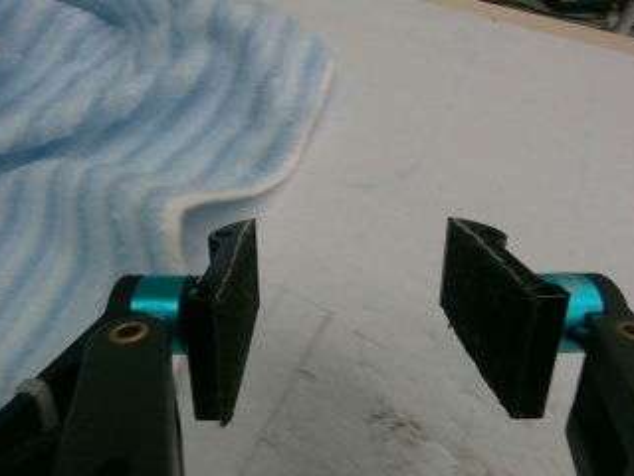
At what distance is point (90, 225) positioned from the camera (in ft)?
0.556

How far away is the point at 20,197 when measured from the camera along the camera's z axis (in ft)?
0.587

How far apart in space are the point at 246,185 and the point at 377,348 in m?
0.091

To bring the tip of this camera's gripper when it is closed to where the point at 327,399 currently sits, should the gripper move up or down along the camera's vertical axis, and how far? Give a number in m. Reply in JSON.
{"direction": "down", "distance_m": 0.044}

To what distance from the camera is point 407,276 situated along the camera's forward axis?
16.5 centimetres

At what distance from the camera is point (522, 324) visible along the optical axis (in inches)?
2.84

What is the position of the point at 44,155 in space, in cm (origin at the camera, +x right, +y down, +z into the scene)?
(-12.5, -3.8, 19.3)

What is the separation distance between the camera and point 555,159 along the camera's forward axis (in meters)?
0.213

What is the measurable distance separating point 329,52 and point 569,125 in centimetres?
14.1

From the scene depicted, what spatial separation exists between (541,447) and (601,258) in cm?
8.6

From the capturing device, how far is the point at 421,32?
28.7cm

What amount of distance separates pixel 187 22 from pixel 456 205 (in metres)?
0.175

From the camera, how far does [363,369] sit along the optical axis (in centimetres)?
14.2

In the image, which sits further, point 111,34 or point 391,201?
point 111,34

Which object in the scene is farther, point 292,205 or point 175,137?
point 175,137

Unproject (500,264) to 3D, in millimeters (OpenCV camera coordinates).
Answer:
(33, 5, 79)

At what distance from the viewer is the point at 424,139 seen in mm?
217

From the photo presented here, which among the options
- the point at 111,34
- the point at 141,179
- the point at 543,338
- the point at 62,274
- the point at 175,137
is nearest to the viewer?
the point at 543,338

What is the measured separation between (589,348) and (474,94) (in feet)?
0.677

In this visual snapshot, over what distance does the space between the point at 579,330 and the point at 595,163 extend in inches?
6.88

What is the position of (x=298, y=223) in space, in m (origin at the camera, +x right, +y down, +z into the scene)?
(-0.008, -0.006, 0.179)

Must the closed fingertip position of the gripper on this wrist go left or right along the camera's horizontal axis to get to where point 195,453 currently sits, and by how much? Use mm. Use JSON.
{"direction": "left", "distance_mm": 42}

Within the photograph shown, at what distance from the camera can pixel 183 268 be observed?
6.33 inches

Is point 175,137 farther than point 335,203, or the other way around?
point 175,137

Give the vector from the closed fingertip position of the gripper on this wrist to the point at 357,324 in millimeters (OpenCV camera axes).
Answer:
(8, 24, 40)

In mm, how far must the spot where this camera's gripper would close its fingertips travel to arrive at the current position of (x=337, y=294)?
49

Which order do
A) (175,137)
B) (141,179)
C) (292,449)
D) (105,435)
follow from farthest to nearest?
(175,137) > (141,179) > (292,449) > (105,435)
